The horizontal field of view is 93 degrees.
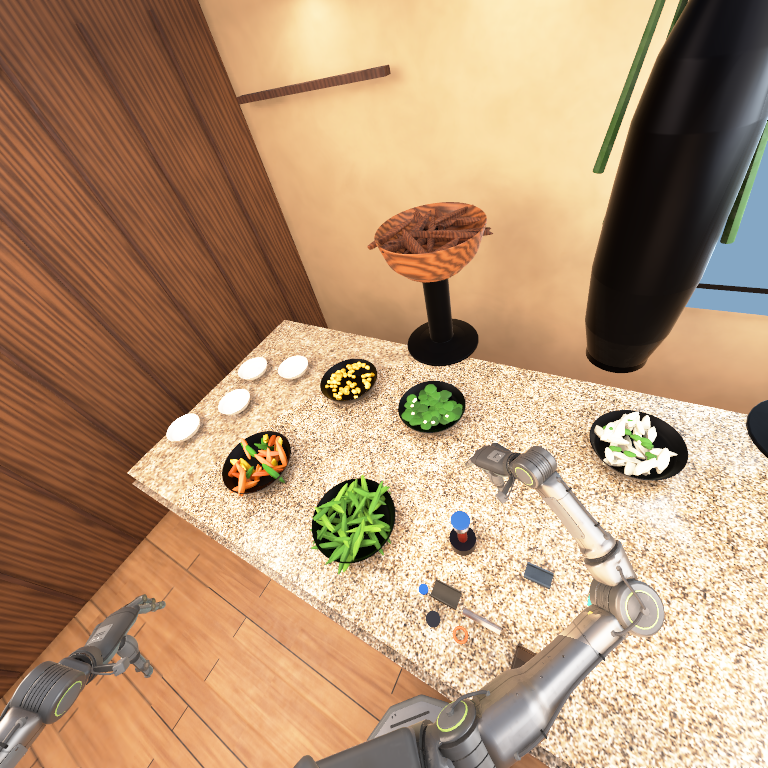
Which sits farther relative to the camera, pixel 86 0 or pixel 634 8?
pixel 86 0

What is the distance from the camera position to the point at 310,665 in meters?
2.053

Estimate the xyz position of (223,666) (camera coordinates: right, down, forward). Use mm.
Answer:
(-946, 1665, 2137)

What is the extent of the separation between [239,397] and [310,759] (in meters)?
1.985

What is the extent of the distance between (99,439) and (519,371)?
2.692 meters

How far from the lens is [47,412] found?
6.995 feet

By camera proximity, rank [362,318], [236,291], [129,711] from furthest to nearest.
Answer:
[362,318], [236,291], [129,711]

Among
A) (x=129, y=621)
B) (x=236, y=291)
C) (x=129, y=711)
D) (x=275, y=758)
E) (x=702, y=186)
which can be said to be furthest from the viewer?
(x=236, y=291)

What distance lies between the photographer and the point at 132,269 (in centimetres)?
233.8

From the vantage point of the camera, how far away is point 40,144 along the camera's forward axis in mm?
1852

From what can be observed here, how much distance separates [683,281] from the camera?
1.386m

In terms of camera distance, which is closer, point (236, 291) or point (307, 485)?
point (307, 485)

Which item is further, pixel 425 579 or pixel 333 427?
pixel 333 427

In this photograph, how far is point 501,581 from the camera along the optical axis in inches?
51.60

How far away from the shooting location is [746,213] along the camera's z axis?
1754mm

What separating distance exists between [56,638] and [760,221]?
4.795m

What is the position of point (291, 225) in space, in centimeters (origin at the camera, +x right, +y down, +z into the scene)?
(-84.3, -144.5, 330.6)

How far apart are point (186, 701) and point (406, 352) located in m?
2.372

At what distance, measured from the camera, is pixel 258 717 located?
194.3cm

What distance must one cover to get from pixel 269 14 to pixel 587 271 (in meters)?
2.484

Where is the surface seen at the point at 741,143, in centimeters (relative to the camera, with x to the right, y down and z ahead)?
(106.1, -71.4, 107.6)

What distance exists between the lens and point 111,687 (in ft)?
7.161

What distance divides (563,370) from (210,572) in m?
3.077
